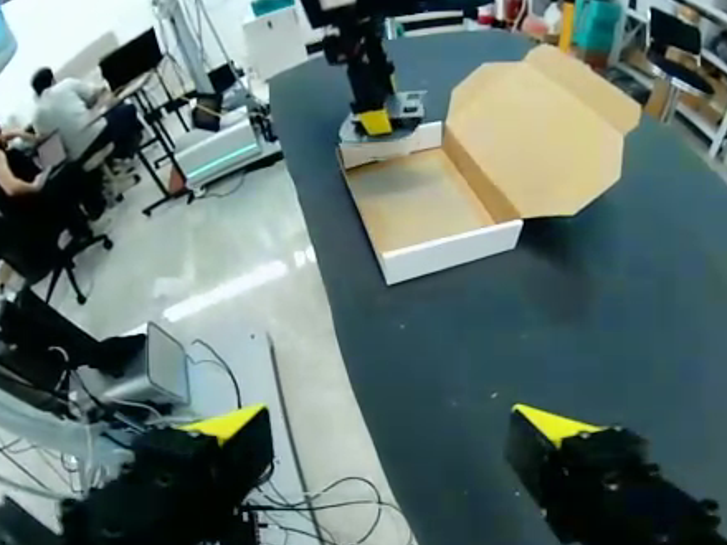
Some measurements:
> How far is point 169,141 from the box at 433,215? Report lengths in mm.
2477 mm
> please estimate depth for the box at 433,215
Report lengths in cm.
37.8 cm
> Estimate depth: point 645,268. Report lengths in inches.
11.6 in
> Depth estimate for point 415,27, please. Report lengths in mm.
2914 mm
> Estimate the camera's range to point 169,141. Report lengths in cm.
212.3 cm
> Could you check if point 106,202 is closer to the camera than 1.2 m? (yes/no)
no
